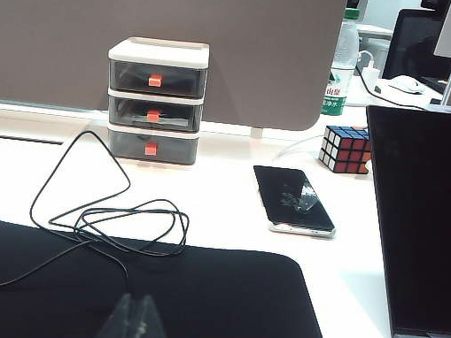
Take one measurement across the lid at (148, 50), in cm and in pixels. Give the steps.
True span ≈ 13.2 cm
Opposite edges: (113, 47), (208, 57)
Apparent span = √((208 - 113)² + (57 - 47)²) = 96 px
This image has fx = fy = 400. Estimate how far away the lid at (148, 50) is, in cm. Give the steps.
Depth = focal length · true span / apparent span = 400 · 13.2 / 96 = 55.0 cm
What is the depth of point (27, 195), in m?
0.476
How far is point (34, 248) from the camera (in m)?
0.379
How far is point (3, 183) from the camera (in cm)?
49.8
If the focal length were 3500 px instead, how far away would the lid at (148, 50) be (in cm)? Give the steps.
Depth = focal length · true span / apparent span = 3500 · 13.2 / 96 = 481.2 cm
